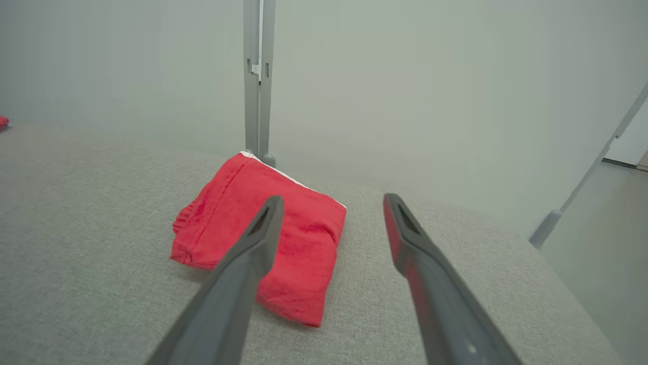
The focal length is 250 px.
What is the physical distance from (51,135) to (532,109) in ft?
3.519

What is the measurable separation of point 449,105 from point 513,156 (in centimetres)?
25.0

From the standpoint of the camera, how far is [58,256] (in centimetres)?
22.5

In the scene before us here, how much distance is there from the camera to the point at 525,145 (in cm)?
68.6

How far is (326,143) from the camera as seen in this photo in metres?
0.756

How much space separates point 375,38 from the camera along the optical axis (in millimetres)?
611

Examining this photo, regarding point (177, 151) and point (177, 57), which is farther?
point (177, 57)

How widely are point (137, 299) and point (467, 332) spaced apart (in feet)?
0.817

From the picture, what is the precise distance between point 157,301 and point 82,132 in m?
0.465

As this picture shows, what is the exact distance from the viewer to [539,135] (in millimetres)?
668

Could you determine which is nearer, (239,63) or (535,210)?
(239,63)

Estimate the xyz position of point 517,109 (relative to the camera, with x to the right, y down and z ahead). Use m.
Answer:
(0.510, -0.191, 0.646)

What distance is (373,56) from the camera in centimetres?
63.0

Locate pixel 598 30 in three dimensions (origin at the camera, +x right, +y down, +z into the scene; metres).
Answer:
(0.640, -0.354, 0.538)

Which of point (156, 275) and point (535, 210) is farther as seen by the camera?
point (535, 210)

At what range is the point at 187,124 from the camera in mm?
788

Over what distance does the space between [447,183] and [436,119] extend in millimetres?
207

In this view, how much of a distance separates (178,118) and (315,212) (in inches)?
28.16

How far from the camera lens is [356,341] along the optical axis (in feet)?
0.683

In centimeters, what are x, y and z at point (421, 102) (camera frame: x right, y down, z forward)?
(26.4, -21.4, 66.7)

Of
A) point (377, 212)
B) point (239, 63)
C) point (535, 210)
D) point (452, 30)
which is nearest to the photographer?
point (377, 212)

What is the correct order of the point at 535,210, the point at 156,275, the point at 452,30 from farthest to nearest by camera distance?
the point at 535,210 > the point at 452,30 > the point at 156,275

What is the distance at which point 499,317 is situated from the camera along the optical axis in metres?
0.253
